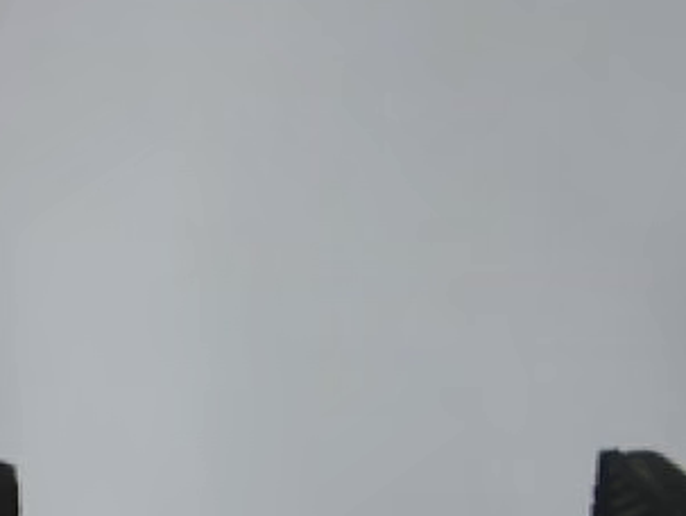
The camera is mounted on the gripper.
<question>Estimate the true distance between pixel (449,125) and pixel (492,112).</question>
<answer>~2.2 centimeters</answer>
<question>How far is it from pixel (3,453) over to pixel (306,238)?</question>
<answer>~14.5 centimeters</answer>
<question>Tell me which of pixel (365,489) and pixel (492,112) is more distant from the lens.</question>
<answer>Pixel (492,112)</answer>
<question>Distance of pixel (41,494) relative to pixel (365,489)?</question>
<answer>~11.0 centimeters</answer>
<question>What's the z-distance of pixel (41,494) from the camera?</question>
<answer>~37.3 centimeters</answer>
